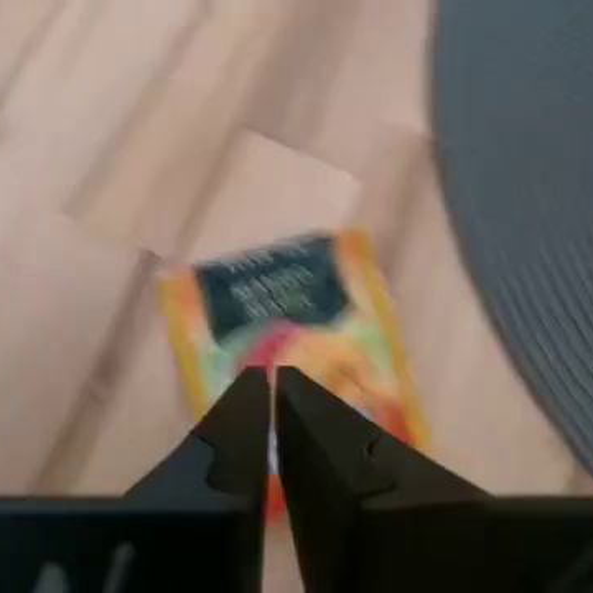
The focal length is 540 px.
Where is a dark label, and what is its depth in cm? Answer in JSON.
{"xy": [277, 282], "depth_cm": 16.1}
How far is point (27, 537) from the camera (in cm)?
3.4
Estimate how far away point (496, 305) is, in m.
0.17
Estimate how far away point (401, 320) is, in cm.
16.6
